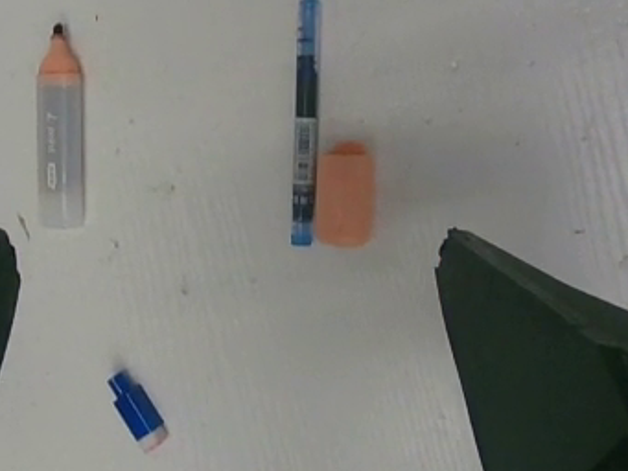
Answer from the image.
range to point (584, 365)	0.094m
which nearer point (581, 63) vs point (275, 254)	point (581, 63)
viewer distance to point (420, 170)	0.315m
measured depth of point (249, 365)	0.348m
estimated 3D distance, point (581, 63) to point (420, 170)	0.076m
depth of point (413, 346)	0.327m
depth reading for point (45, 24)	0.351m
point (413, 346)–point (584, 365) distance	0.235m
